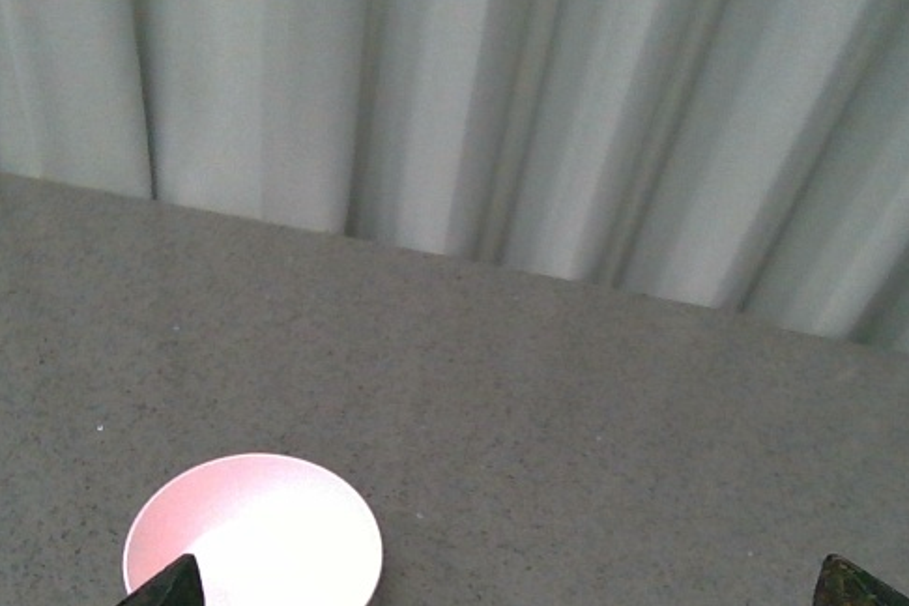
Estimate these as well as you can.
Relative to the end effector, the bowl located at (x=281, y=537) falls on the left.
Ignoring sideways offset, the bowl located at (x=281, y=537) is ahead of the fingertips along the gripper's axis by 25 centimeters.
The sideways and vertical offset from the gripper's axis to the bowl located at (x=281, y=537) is 9 centimeters to the left and 20 centimeters down.
